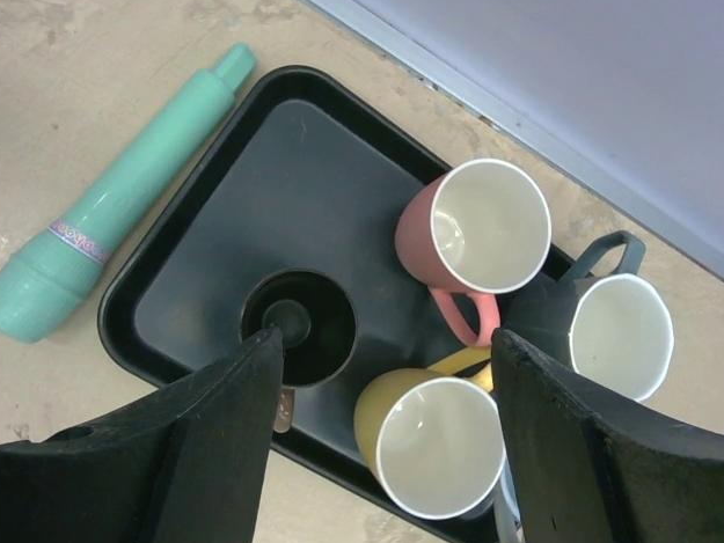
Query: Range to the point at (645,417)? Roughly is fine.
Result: 8 centimetres.
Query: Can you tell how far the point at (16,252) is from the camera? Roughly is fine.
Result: 30 centimetres.
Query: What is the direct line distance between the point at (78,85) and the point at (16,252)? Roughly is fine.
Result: 12 centimetres.
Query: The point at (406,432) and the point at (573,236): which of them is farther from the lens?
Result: The point at (573,236).
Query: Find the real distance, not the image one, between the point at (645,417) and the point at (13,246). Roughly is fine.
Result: 37 centimetres.
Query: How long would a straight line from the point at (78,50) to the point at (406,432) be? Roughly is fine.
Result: 35 centimetres.
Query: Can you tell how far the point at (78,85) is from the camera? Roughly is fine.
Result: 34 centimetres.
